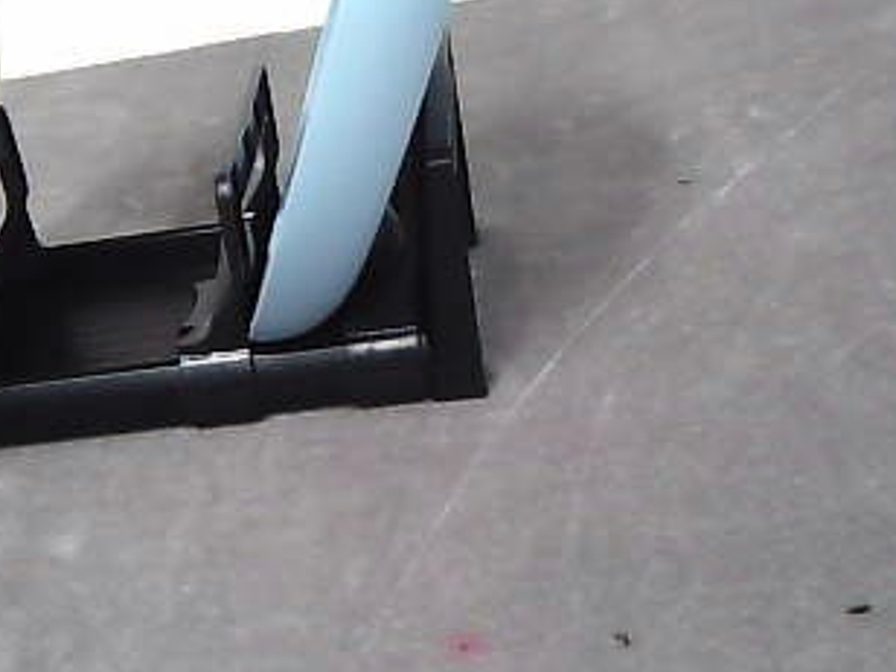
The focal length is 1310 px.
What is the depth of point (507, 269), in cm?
45.9
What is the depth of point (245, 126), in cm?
43.9
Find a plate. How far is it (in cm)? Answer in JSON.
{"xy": [391, 16], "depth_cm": 31.0}
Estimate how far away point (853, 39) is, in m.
0.574
